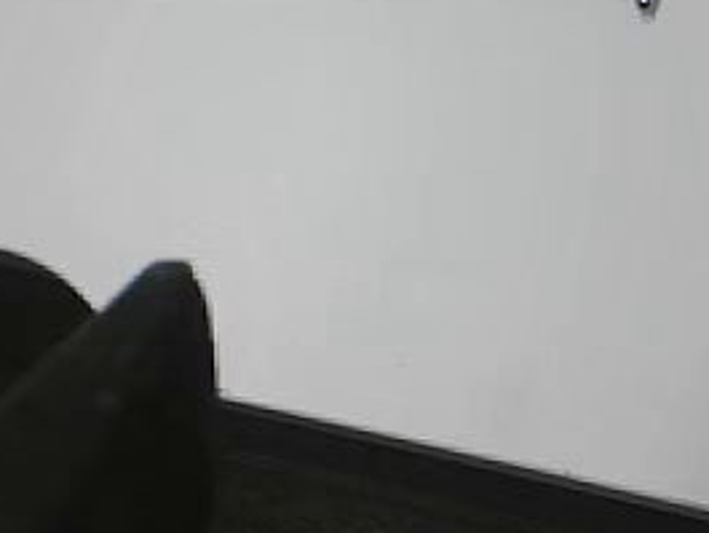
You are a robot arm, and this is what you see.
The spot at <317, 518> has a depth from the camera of 106.0 cm.
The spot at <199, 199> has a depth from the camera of 35.8 cm.
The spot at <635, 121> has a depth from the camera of 34.8 cm.
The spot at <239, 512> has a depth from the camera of 106.9 cm.
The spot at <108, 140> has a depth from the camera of 36.6 cm.
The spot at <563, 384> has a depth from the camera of 33.1 cm.
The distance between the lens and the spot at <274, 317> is 34.6 cm.
